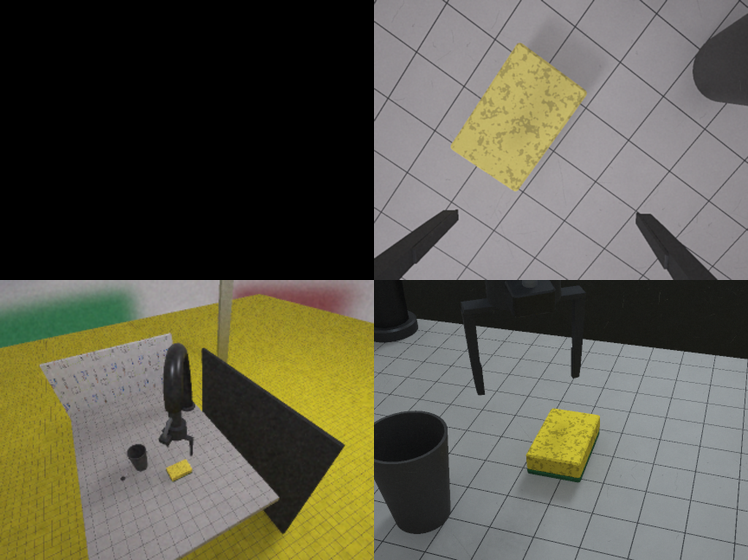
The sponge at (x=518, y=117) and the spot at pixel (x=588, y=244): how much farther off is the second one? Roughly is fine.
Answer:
45 millimeters
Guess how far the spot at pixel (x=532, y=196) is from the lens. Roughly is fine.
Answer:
201 millimeters
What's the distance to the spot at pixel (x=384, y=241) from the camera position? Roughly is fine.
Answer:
208 millimeters
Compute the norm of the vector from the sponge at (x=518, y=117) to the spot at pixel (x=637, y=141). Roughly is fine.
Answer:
105 millimeters
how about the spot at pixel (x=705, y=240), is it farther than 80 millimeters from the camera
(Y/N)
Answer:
Y
